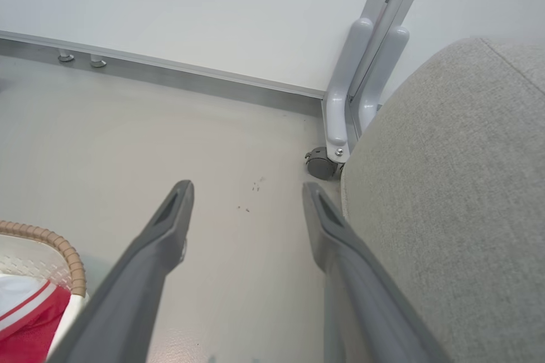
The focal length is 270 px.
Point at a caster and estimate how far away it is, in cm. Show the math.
Position in the image: (323, 168)
Opposite edges: (311, 152), (330, 177)
Span in the image = sqrt((330 - 311)^2 + (177 - 152)^2) = 31 px
Actual span ≈ 6.0 cm
Depth = focal length * actual span / span in the image = 270 * 6.0 / 31 = 52.3 cm
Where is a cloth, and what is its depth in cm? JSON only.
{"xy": [15, 304], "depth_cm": 25.4}
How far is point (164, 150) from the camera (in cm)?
52.9
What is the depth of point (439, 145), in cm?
20.4
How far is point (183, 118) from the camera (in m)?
0.602
